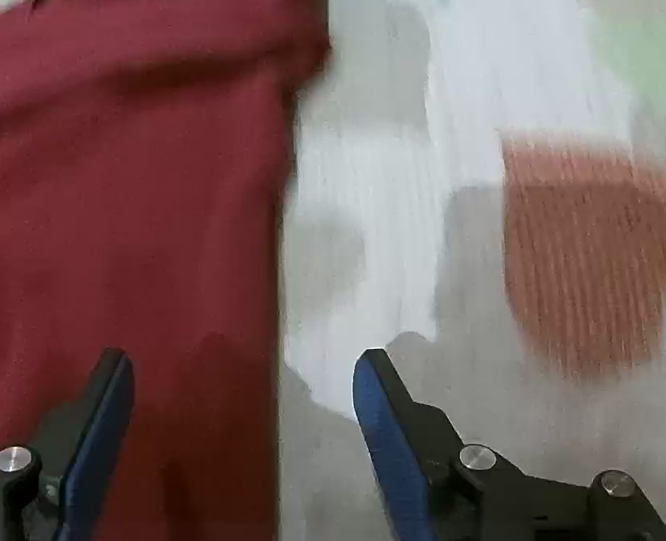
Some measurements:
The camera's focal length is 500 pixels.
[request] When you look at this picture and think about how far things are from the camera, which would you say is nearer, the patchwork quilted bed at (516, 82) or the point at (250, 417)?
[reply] the point at (250, 417)
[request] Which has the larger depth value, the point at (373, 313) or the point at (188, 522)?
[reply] the point at (373, 313)
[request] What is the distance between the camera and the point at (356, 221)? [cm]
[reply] 17.8 cm
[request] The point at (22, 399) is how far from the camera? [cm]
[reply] 15.3 cm
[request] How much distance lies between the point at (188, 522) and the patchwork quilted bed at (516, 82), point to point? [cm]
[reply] 20.4 cm
